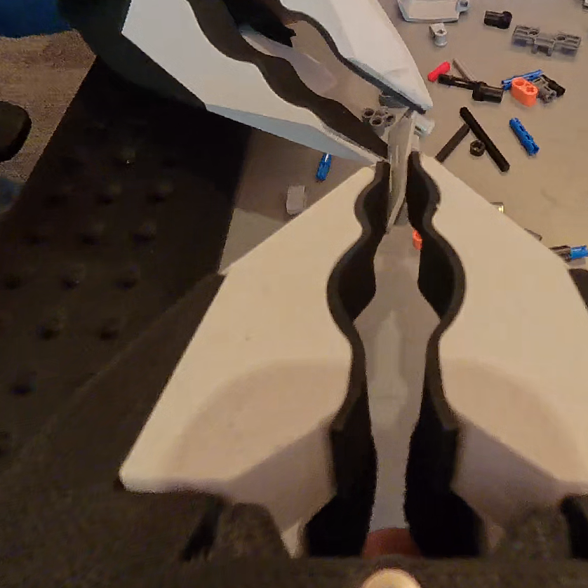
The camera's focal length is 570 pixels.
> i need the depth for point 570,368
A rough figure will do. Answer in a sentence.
The estimated depth of point 570,368 from the camera is 7 centimetres.
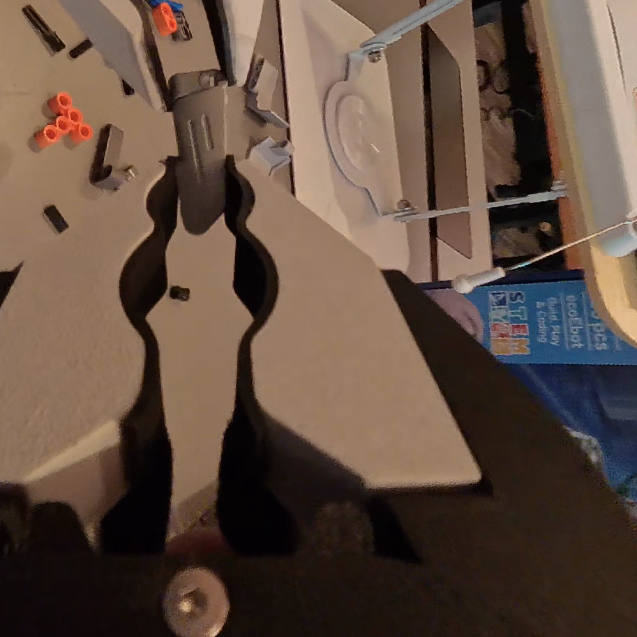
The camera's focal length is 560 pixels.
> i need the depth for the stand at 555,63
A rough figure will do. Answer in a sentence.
The estimated depth of the stand at 555,63 from the camera is 32 centimetres.
